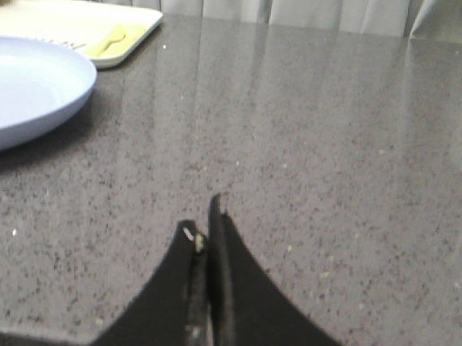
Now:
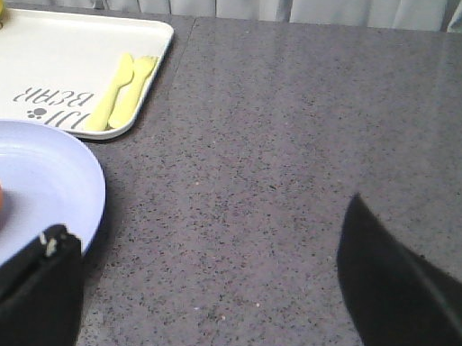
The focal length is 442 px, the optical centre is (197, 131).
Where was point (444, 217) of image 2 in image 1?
[410, 129]
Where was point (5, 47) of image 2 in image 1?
[4, 14]
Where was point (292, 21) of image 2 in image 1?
[271, 23]
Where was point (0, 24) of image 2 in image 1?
[0, 4]
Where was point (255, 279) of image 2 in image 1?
[235, 151]
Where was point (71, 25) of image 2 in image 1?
[67, 8]
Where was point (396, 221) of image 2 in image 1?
[367, 128]
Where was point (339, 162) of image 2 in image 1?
[314, 96]
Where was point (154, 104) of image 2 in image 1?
[143, 55]
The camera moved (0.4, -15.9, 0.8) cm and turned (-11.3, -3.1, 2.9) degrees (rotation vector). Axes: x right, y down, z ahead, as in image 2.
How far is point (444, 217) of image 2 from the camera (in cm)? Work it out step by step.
In image 1: (410, 129)
Lens distortion: small
With the camera's turn undone = (410, 129) rotated by (11.3, 3.1, -2.9) degrees = (443, 27)
Disparity in y = 27 − 217 = -190 px
Pixels from centre = 27 − 131 = -104 px
Depth = (focal length × move down − pixels from centre × move ahead) ÷ disparity = (442 × (-15.9) − (-104) × 0.8) ÷ (-190) = (-7027.8 − (-83.2)) ÷ (-190) = -6944.6 ÷ (-190) = 36.6 cm
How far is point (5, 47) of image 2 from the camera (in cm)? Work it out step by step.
In image 1: (4, 14)
Lens distortion: small
With the camera's turn undone = (4, 14) rotated by (11.3, 3.1, -2.9) degrees = (11, -71)
Disparity in y = -71 − 47 = -118 px
Pixels from centre = -71 − 131 = -202 px
Depth = (focal length × move down − pixels from centre × move ahead) ÷ disparity = (442 × (-15.9) − (-202) × 0.8) ÷ (-118) = (-7027.8 − (-161.6)) ÷ (-118) = -6866.2 ÷ (-118) = 58.2 cm
